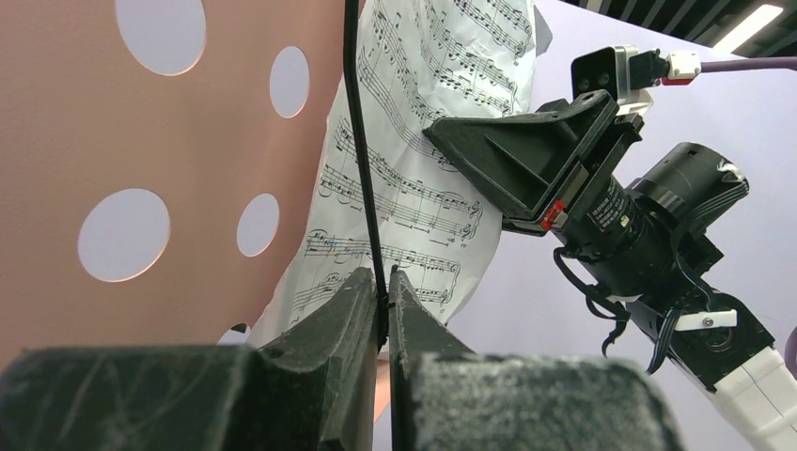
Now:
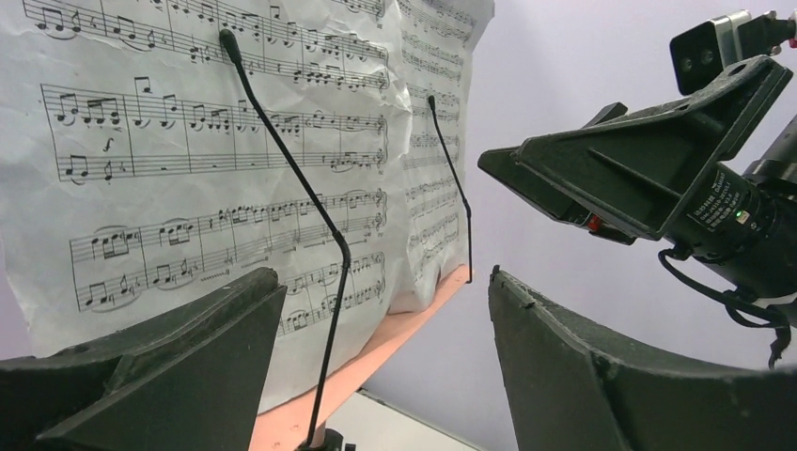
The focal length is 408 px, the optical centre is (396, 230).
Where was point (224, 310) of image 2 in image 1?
on the gripper
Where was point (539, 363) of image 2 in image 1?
on the gripper
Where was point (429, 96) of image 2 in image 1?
hidden
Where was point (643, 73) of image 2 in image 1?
hidden
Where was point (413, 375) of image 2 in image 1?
hidden
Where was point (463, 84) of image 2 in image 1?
hidden
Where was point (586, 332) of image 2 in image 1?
on the gripper
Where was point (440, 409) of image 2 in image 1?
hidden
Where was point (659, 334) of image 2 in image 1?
hidden
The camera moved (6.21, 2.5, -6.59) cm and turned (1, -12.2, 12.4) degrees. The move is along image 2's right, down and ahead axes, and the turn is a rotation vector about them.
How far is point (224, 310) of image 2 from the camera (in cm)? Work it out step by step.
In image 1: it moves with the camera, so can't triangulate
Depth ~ 10.1 cm
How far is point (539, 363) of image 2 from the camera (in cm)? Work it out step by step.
In image 1: it moves with the camera, so can't triangulate
Depth ~ 9.4 cm
